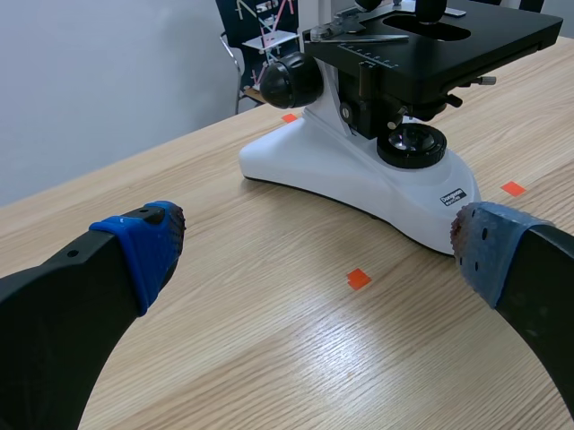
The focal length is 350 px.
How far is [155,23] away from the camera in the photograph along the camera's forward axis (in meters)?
1.221

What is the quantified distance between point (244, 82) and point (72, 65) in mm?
578

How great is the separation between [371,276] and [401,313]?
1.78 inches

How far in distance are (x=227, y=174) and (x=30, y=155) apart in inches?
41.08

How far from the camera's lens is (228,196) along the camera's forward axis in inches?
17.61

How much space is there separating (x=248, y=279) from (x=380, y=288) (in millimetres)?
127

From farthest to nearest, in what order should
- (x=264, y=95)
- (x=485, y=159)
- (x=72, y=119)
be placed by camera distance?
(x=72, y=119) > (x=485, y=159) > (x=264, y=95)

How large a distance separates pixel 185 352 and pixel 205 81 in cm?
135.0

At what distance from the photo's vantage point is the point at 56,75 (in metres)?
1.108

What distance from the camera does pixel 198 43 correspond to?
1349 mm

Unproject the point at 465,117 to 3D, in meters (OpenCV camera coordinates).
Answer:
(0.253, -0.151, 0.507)

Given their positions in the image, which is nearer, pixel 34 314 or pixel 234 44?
pixel 34 314

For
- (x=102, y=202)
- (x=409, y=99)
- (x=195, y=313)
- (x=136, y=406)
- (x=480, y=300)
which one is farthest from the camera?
(x=102, y=202)

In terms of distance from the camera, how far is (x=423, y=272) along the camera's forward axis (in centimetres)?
32.9

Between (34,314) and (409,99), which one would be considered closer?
(34,314)

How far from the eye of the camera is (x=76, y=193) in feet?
1.627

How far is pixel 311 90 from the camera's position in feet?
1.187

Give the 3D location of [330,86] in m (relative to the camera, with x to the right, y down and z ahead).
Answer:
(0.040, -0.135, 0.352)

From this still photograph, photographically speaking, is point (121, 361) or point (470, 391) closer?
point (470, 391)

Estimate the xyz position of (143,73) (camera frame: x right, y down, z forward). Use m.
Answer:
(-0.532, -0.535, 1.266)

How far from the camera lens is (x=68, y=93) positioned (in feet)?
3.772

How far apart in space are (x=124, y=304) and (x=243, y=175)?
367 millimetres

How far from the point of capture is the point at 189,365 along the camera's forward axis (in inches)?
11.58
